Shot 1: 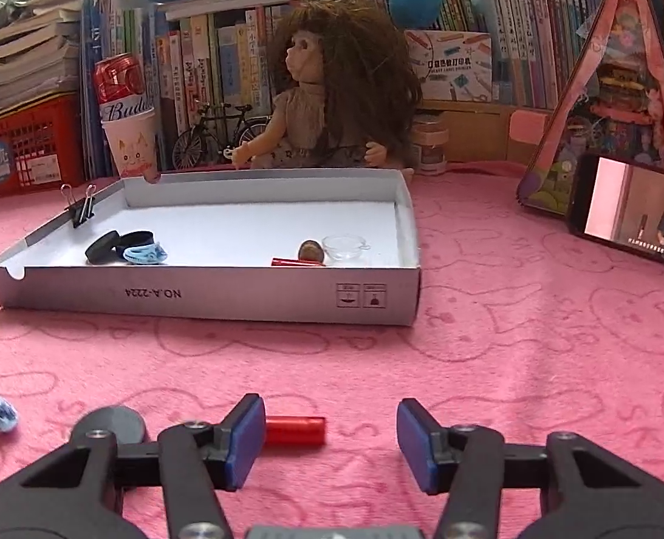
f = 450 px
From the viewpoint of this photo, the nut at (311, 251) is 12in away.
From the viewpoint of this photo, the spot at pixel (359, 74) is 18in away.
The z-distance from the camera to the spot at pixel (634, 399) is 7in.
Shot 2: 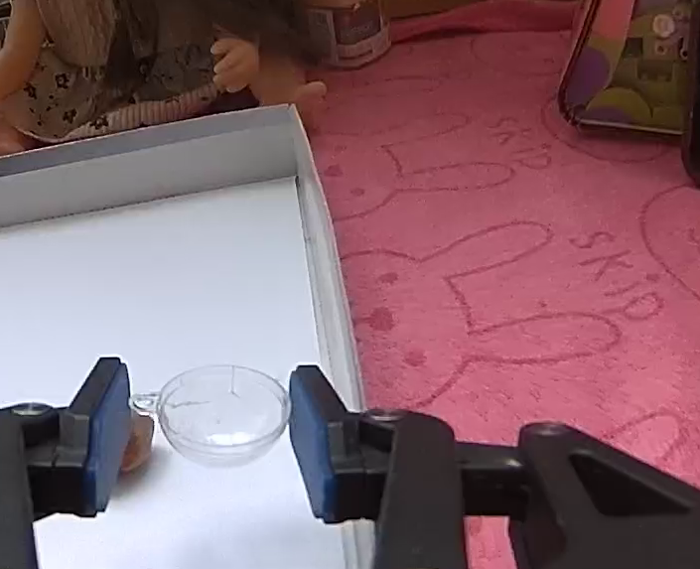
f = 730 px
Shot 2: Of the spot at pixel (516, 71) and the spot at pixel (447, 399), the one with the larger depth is the spot at pixel (516, 71).
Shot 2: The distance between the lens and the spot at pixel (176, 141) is 12in.
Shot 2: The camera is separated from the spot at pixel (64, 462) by 3in.
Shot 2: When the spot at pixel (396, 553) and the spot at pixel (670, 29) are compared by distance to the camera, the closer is the spot at pixel (396, 553).
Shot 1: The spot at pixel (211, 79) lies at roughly 24in from the camera.
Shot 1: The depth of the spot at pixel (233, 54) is 23in.
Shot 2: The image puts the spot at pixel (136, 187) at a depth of 12in.
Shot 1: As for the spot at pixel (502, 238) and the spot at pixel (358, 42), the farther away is the spot at pixel (358, 42).
